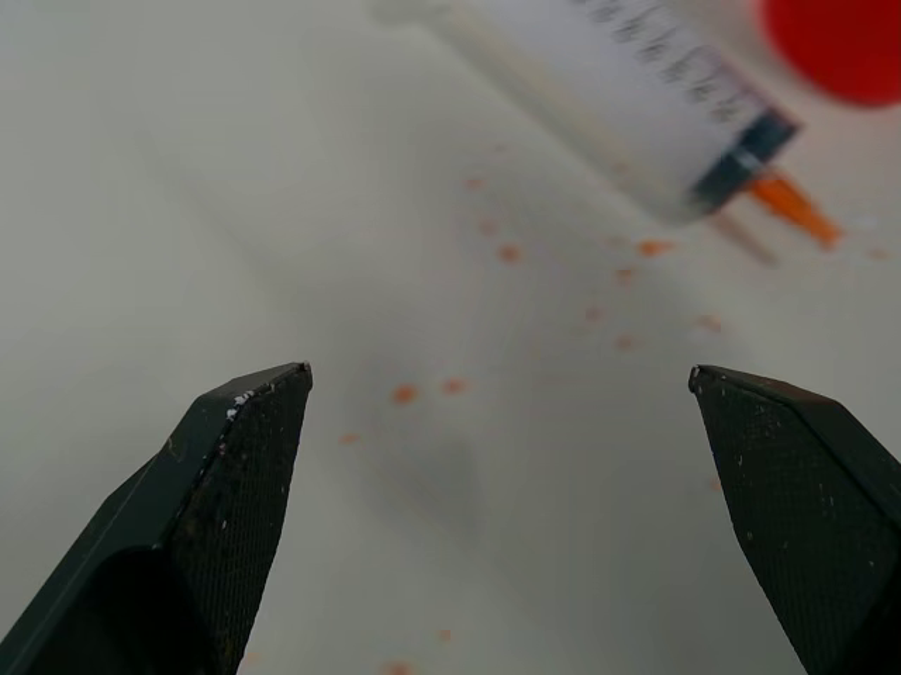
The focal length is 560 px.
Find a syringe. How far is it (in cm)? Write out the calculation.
Location: (624, 78)
Edge pixels: (600, 160), (701, 40)
Span in pixels = sqrt((701 - 600)**2 + (160 - 40)**2) = 157 px
Physical span ~ 4.7 cm
Depth = focal length * physical span / span in pixels = 560 * 4.7 / 157 = 16.8 cm
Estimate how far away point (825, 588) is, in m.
0.067
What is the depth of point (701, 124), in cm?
17.5
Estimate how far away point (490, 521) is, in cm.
12.5
